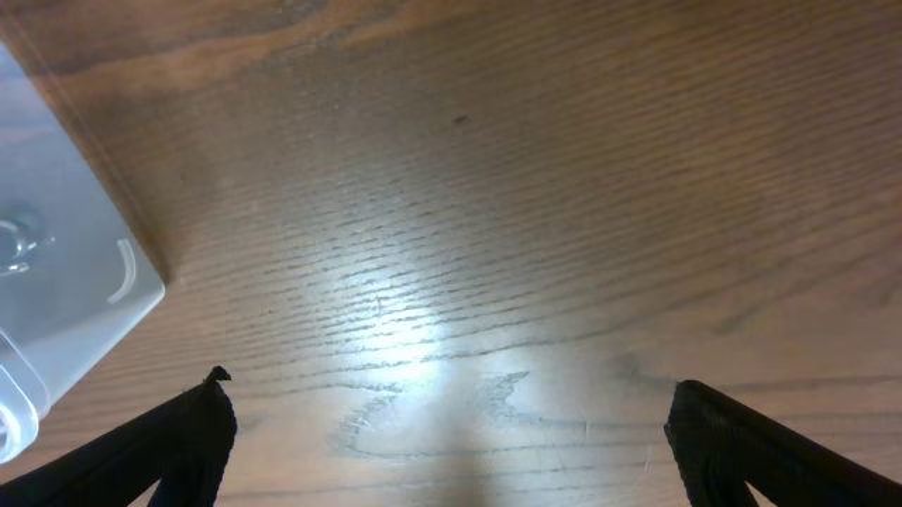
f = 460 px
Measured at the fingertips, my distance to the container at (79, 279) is 24.4 centimetres.
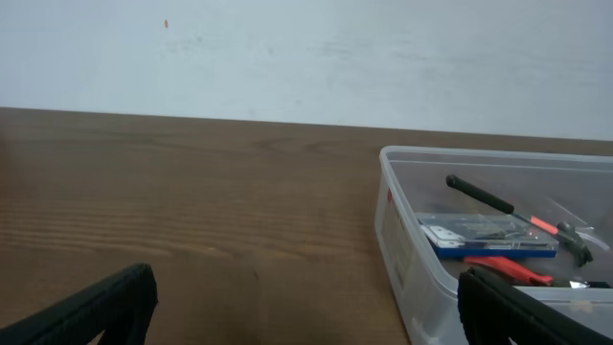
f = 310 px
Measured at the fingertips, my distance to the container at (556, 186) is 40.5 centimetres.
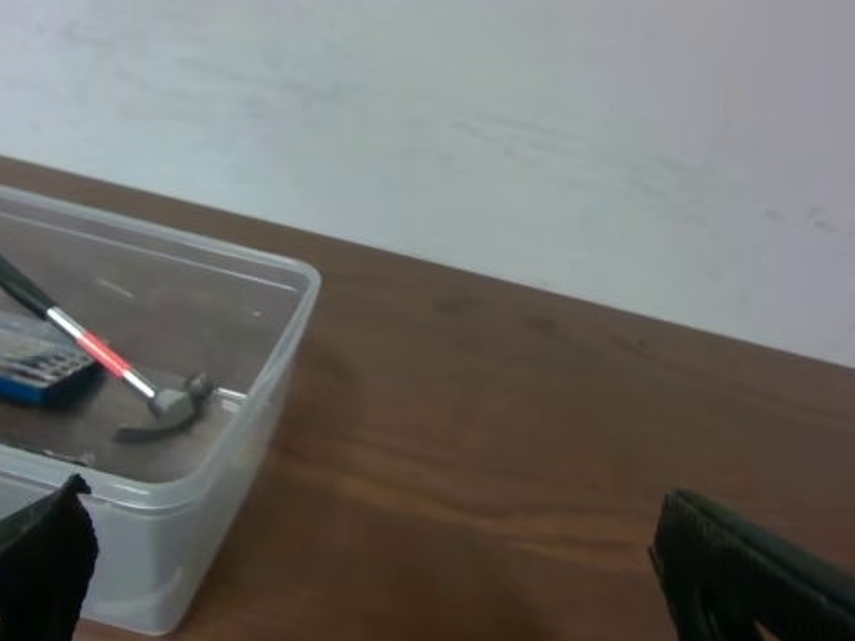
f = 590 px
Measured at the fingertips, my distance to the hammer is 27.3 centimetres.
